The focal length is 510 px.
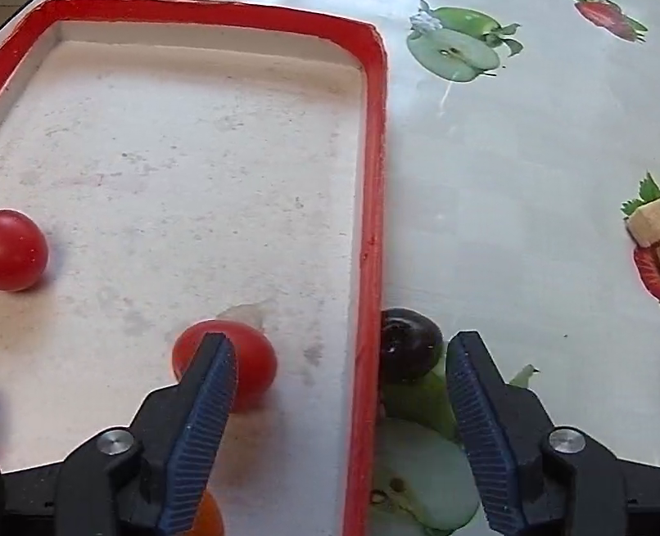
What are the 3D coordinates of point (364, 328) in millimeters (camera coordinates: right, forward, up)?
(12, 169, -20)

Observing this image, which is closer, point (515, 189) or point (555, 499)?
point (555, 499)

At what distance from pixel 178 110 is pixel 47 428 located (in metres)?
0.161

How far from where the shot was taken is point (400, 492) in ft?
0.531

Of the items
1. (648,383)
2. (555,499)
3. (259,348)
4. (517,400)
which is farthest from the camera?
(648,383)

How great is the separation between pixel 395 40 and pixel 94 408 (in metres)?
0.264

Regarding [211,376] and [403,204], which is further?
[403,204]

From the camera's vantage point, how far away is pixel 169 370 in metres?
0.173

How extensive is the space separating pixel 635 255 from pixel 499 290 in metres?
0.084

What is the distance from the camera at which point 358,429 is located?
150 millimetres

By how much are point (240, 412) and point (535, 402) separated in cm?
10.9

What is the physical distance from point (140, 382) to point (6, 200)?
112 mm

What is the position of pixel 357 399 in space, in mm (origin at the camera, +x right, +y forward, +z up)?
(9, 158, -42)

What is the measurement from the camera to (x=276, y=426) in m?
0.168

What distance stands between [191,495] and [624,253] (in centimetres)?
22.5

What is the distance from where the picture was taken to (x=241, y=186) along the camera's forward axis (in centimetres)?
21.7

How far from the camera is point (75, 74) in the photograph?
243 millimetres

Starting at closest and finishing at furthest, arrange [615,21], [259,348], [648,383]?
[259,348] → [648,383] → [615,21]

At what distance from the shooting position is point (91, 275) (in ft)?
0.614

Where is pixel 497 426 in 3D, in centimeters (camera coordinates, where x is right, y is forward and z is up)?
(3.0, 8.5, -2.9)

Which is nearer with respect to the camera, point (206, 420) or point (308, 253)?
point (206, 420)

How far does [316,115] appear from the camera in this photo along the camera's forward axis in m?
0.245

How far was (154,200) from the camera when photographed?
0.208 meters
